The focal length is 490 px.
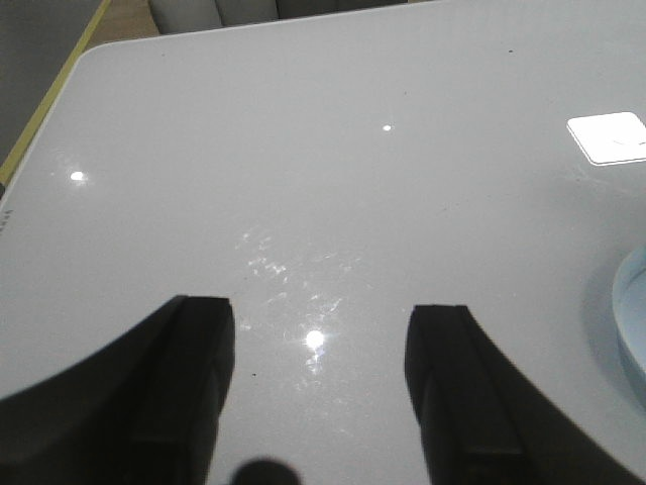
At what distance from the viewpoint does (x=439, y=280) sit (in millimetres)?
418

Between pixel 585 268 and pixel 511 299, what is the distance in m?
0.07

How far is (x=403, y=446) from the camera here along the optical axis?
33.3 cm

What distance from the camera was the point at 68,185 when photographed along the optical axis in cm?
55.8

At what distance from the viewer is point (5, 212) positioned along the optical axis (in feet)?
1.76

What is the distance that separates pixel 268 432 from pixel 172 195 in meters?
0.28

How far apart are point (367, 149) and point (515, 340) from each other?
0.26m

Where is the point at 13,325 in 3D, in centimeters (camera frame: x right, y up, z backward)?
(-27.0, -9.2, -43.4)

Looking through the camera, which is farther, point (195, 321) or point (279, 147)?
point (279, 147)

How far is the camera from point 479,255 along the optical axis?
43.1 cm

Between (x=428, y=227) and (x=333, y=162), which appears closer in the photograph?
(x=428, y=227)

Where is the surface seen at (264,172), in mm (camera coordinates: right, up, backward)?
(-64, 52, -538)

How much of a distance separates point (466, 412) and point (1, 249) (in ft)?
1.78

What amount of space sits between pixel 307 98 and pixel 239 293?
11.70 inches

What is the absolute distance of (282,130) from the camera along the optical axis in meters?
0.59

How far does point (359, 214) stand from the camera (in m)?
0.48

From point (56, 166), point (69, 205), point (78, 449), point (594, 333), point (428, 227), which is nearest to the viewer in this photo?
point (78, 449)

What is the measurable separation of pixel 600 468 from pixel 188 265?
426mm

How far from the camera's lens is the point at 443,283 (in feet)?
1.36

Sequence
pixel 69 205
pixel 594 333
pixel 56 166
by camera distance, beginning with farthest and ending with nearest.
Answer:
1. pixel 56 166
2. pixel 69 205
3. pixel 594 333

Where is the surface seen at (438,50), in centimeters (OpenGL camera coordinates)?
(15.5, 22.9, -67.2)

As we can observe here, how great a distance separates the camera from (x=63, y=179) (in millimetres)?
567

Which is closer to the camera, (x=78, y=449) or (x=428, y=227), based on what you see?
(x=78, y=449)
